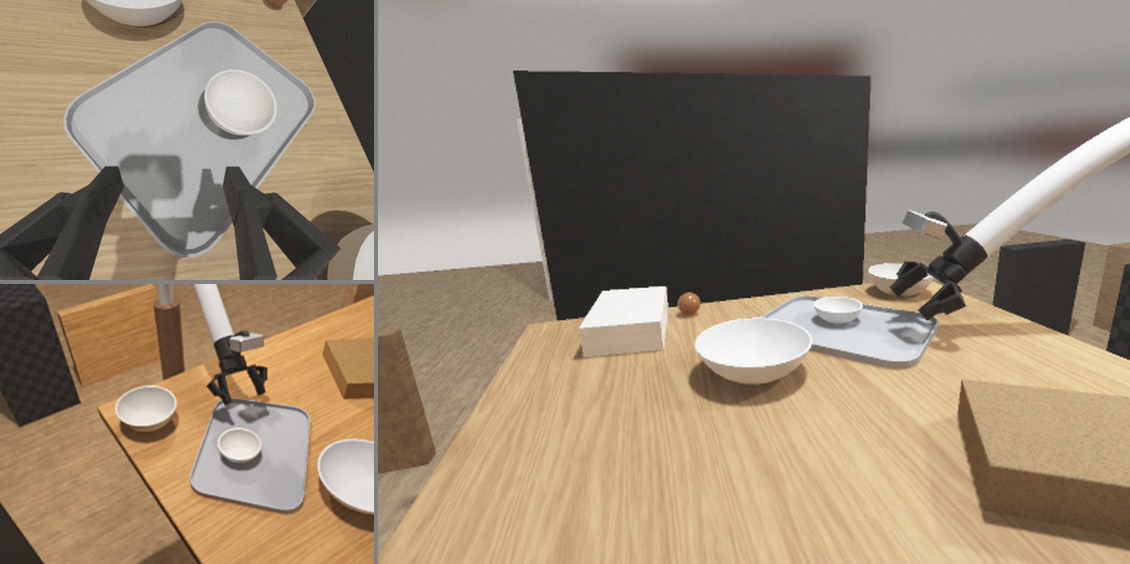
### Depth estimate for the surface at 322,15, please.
Approximately 0.53m.

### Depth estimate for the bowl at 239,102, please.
Approximately 0.20m.

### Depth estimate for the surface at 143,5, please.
Approximately 0.24m.

